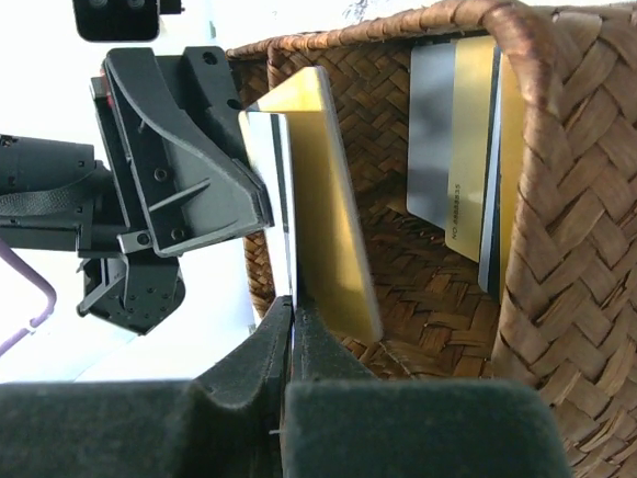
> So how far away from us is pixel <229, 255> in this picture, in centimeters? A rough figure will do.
approximately 82 centimeters
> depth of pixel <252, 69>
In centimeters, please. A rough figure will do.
approximately 29 centimeters
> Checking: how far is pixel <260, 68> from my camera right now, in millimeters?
approximately 294 millimeters
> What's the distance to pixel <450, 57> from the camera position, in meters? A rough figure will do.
approximately 0.19 meters
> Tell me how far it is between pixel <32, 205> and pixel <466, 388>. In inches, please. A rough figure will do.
approximately 11 inches
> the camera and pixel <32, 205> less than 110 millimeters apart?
nope
